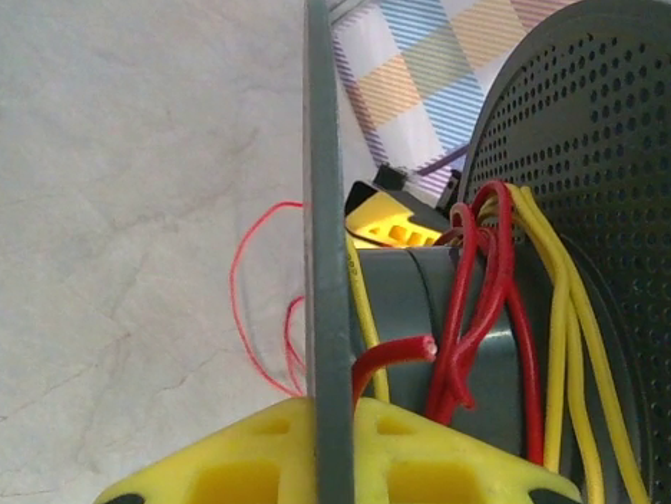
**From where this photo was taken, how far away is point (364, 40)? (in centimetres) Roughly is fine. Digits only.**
90

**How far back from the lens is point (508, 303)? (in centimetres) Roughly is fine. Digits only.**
13

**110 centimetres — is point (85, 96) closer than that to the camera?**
yes

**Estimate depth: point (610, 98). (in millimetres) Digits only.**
123

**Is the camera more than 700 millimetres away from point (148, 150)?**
no

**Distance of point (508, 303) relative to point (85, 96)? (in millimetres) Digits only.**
415

